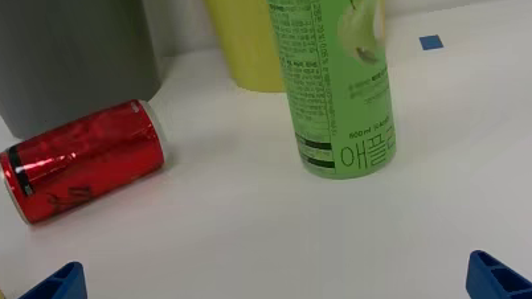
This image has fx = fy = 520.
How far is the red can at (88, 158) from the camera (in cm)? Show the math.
Real size ≈ 9.9 cm
Opposite edges: (9, 190), (157, 131)
Apparent size = √((157 - 9)² + (190 - 131)²) = 159 px
Distance = focal length · real size / apparent size = 520 · 9.9 / 159 = 32.4 cm
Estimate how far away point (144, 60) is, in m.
0.508
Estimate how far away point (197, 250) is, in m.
0.291
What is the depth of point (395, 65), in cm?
47.1
